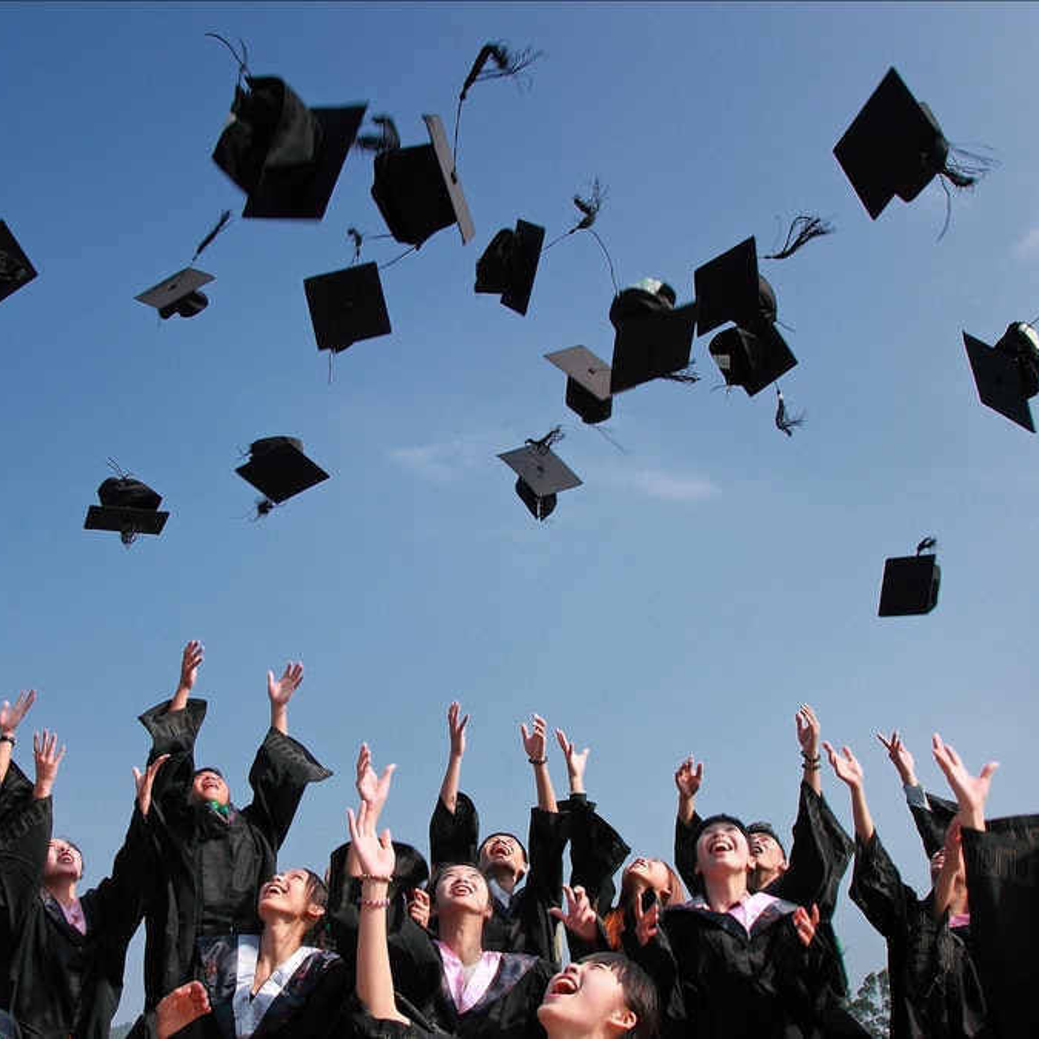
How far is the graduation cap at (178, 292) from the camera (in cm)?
652.3
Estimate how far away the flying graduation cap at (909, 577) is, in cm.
615.2
